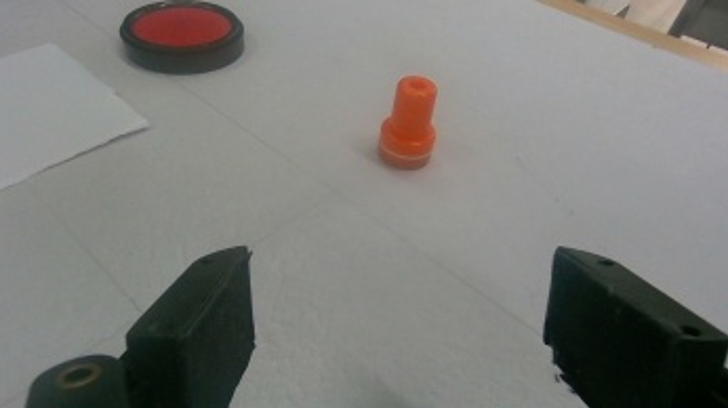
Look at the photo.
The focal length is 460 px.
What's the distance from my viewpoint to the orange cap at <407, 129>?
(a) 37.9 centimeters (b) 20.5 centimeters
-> (b) 20.5 centimeters
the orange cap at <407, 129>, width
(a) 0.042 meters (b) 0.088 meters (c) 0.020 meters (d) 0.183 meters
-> (c) 0.020 meters
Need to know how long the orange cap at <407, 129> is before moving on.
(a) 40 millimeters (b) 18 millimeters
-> (a) 40 millimeters
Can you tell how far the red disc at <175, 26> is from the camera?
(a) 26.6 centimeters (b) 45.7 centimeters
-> (a) 26.6 centimeters
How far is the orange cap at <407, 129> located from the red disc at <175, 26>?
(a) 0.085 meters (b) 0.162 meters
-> (b) 0.162 meters
